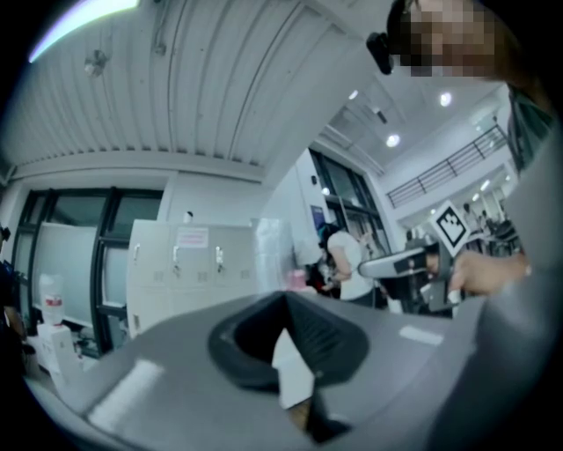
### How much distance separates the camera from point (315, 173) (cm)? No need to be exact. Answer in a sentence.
Measured from the camera, point (315, 173) is 269 centimetres away.

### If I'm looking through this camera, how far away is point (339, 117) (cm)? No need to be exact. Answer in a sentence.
In camera coordinates, point (339, 117) has a depth of 329 centimetres.

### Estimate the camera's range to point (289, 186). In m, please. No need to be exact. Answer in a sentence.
The z-distance from the camera to point (289, 186) is 2.13 metres.

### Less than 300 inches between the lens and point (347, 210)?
Yes

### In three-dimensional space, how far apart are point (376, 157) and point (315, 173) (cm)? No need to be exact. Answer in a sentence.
The 3D distance between point (376, 157) and point (315, 173) comes to 437 centimetres.

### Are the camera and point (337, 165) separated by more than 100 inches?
Yes

